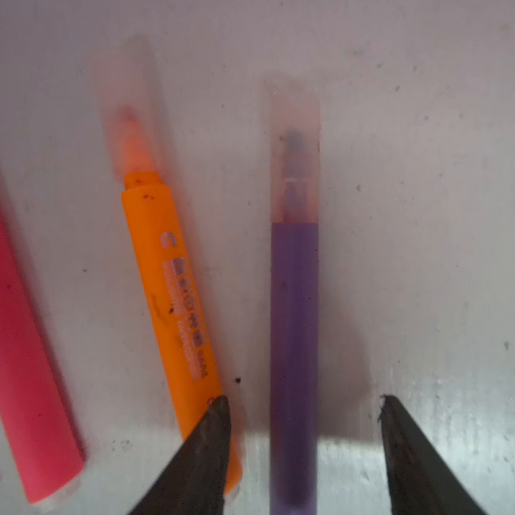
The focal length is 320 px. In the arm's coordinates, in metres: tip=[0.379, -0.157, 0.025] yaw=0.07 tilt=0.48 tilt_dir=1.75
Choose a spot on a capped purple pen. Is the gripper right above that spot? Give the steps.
Capped purple pen: at (293, 311)
Going straight down, the gripper lands at: (303, 406)
Error right in the image ≈ -0.003 m
Error up in the image ≈ 0.029 m
Image right, in the arm's axes = (cos(yaw), sin(yaw)) = (cos(0.07), sin(0.07)) = (0.998, 0.070)
Image up, in the arm's axes = (-sin(yaw), cos(yaw)) = (-0.070, 0.998)
Move = error right × image right + error up × image up = -0.003 × (0.998, 0.070) + 0.029 × (-0.070, 0.998) = (-0.005, 0.029) m
Target = tip + move = (0.379, -0.157) + (-0.005, 0.029) = (0.374, -0.128) m
Distance to move = √((-0.005)² + 0.029²) = 0.029 m
Lined up (within 0.02 m)? 0.029 ≥ 0.02, so no
